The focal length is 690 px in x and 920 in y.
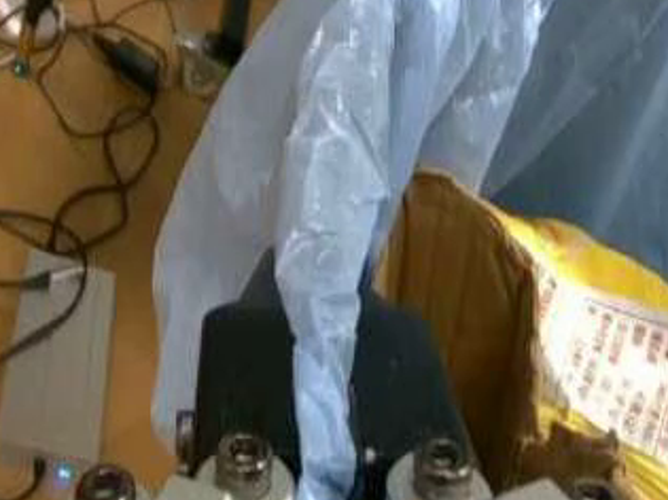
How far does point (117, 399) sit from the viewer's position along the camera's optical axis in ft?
3.19

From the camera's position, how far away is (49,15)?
3.932ft

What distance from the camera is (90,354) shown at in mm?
943

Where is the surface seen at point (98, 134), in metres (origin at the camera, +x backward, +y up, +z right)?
(-1.221, 0.159, -0.434)

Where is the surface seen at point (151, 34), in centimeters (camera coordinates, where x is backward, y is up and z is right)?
(-142.6, 34.1, -38.9)

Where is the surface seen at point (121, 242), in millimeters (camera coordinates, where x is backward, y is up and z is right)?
(-1122, 9, -359)

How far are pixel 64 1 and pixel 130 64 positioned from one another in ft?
0.60

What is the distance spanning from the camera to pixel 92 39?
1.34m

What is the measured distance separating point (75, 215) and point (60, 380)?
27.7 centimetres

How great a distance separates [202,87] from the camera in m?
1.39

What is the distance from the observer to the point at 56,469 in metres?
0.86

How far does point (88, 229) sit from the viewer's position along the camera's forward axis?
1.10m

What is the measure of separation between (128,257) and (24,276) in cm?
19.5

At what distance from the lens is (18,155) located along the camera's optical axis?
3.631ft

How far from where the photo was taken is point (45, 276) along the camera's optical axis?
964 millimetres
